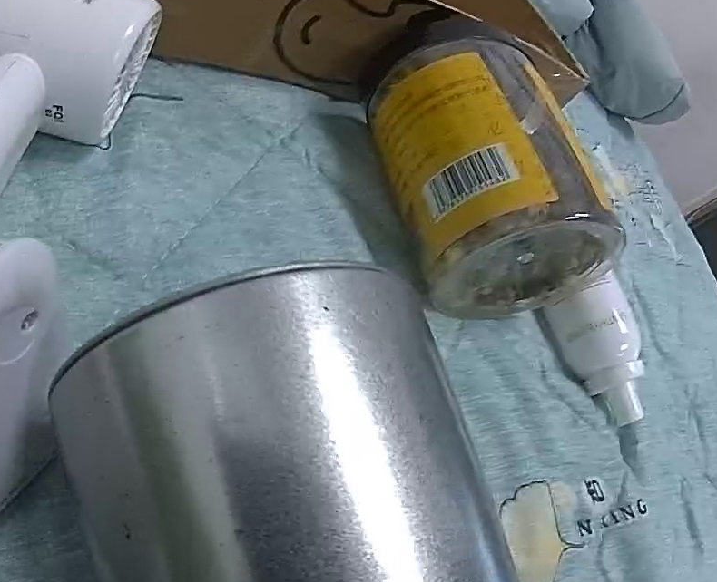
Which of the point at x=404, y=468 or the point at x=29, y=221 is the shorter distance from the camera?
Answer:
the point at x=404, y=468
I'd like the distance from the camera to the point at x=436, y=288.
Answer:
8.7 inches
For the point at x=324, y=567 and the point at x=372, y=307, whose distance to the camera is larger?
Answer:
the point at x=372, y=307
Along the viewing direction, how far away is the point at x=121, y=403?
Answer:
3.5 inches
